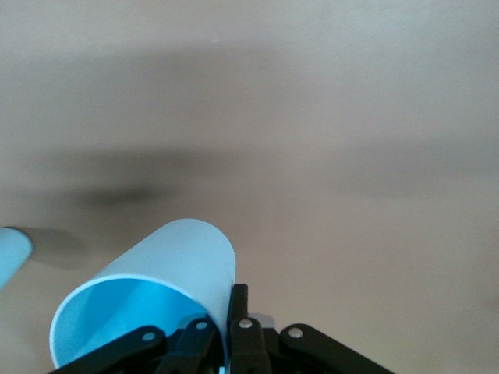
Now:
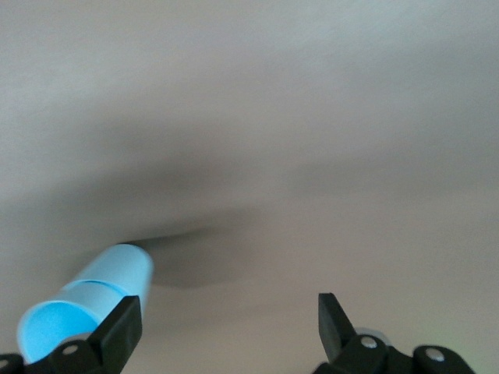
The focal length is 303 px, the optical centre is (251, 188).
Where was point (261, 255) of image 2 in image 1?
[118, 253]
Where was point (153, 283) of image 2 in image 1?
[34, 257]
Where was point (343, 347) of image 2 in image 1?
on the gripper
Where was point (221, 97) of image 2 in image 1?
[81, 132]
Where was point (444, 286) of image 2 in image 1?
[265, 304]
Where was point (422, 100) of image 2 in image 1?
[243, 164]
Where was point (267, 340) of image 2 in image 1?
hidden
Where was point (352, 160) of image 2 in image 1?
[187, 198]
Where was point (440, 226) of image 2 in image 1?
[261, 260]
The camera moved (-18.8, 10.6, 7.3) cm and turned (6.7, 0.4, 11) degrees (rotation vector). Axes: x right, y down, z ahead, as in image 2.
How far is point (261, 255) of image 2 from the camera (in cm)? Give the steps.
In image 1: (118, 253)
Lens distortion: small
Without the rotation = (118, 253) rotated by (-6.7, -0.4, -11) degrees = (129, 317)
Disparity in x = 129 - 261 = -132 px
Pixels from centre = 129 - 251 = -122 px
Depth = (focal length * move right - pixels from centre * move ahead) / disparity = (303 * (-18.8) - (-122) * 7.3) / (-132) = (-5696.4 - (-890.6)) / (-132) = -4805.8 / (-132) = 36.4 cm
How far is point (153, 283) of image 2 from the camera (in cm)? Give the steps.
In image 1: (34, 257)
Lens distortion: small
Without the rotation = (34, 257) rotated by (-6.7, -0.4, -11) degrees = (43, 339)
Disparity in x = 43 - 153 = -110 px
Pixels from centre = 43 - 251 = -208 px
Depth = (focal length * move right - pixels from centre * move ahead) / disparity = (303 * (-18.8) - (-208) * 7.3) / (-110) = (-5696.4 - (-1518.4)) / (-110) = -4178 / (-110) = 38.0 cm
